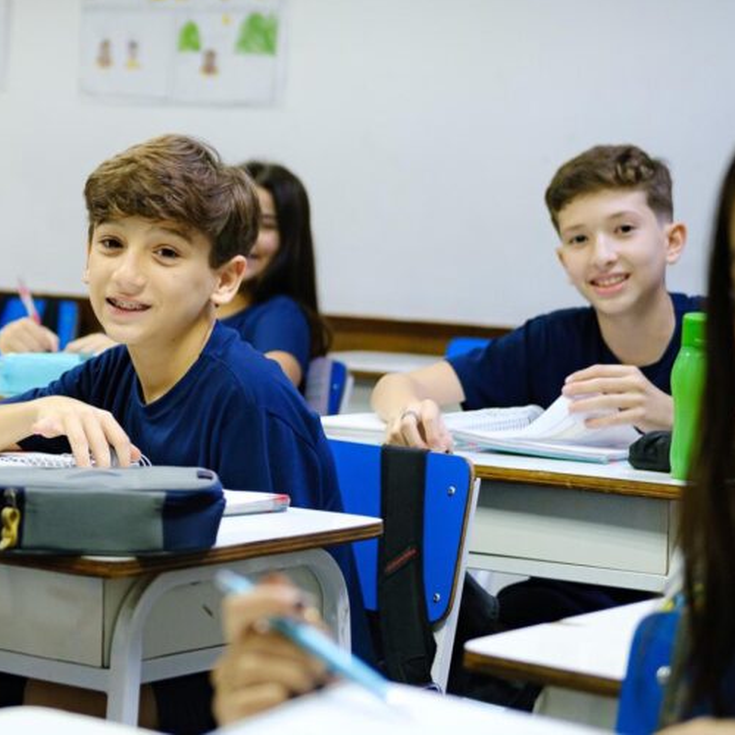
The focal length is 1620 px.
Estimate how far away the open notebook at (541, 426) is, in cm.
263.1
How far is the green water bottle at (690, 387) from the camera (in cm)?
231.2
